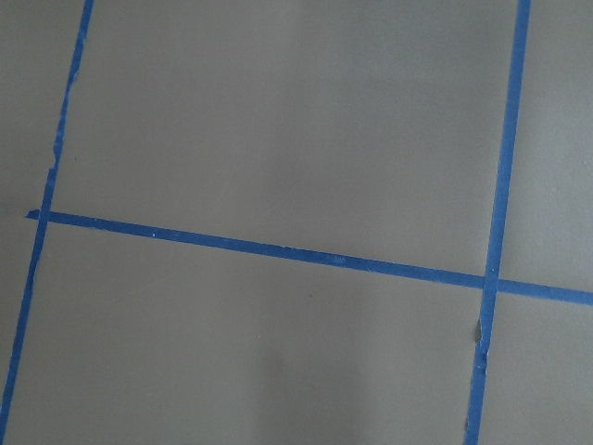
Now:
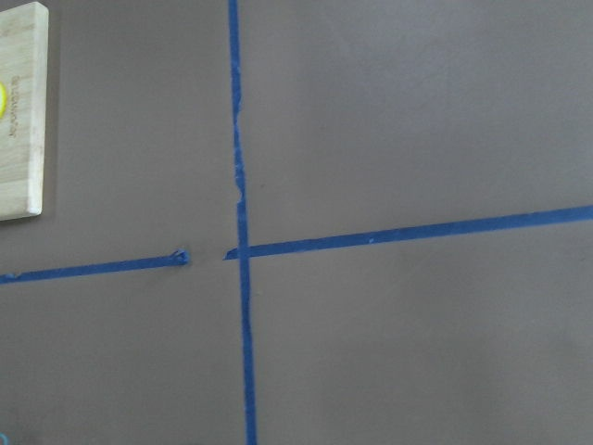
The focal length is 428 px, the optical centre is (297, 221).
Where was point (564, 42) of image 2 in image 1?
[355, 106]
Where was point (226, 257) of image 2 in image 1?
[27, 215]
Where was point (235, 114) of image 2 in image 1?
[69, 83]
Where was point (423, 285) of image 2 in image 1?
[185, 284]
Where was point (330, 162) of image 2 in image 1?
[139, 155]
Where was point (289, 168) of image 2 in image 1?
[103, 149]
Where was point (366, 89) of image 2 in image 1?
[188, 96]
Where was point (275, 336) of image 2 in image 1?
[52, 298]
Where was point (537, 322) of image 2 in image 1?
[262, 337]
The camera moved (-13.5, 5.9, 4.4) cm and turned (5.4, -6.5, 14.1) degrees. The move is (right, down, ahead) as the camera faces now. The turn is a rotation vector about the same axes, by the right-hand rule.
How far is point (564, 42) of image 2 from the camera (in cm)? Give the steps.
Match in image 1: (355, 106)
Lens distortion: small
Without the rotation = (355, 106) rotated by (-5.4, 6.5, -14.1) degrees = (378, 130)
Disparity in x = 378 - 564 = -186 px
Pixels from centre = 378 - 297 = 81 px
Depth = (focal length * move right - pixels from centre * move ahead) / disparity = (428 * (-13.5) - 81 * 4.4) / (-186) = (-5778 - 356.4) / (-186) = -6134.4 / (-186) = 33.0 cm
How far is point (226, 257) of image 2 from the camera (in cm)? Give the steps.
Match in image 1: (27, 215)
Lens distortion: small
Without the rotation = (27, 215) rotated by (-5.4, 6.5, -14.1) degrees = (99, 311)
Disparity in x = 99 - 226 = -127 px
Pixels from centre = 99 - 297 = -198 px
Depth = (focal length * move right - pixels from centre * move ahead) / disparity = (428 * (-13.5) - (-198) * 4.4) / (-127) = (-5778 - (-871.2)) / (-127) = -4906.8 / (-127) = 38.6 cm
